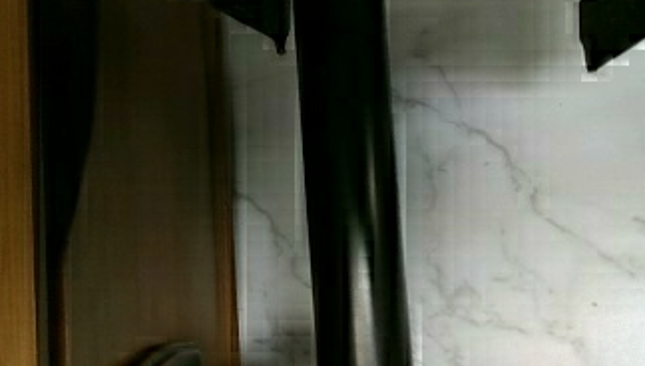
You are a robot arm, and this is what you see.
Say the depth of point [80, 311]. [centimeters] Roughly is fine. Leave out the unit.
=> 11
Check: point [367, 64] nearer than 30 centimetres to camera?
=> Yes
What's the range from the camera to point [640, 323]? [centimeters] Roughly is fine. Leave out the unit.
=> 21
